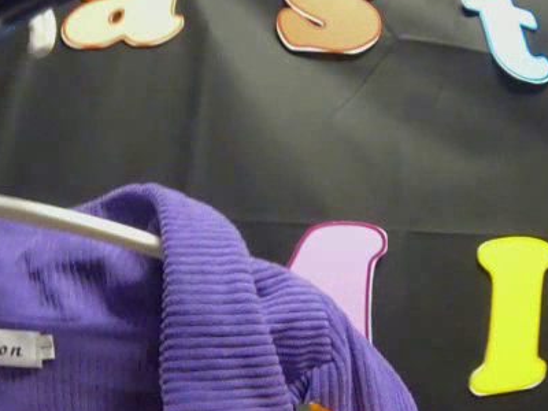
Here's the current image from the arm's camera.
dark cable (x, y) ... not in frame
sweater in view ... yes
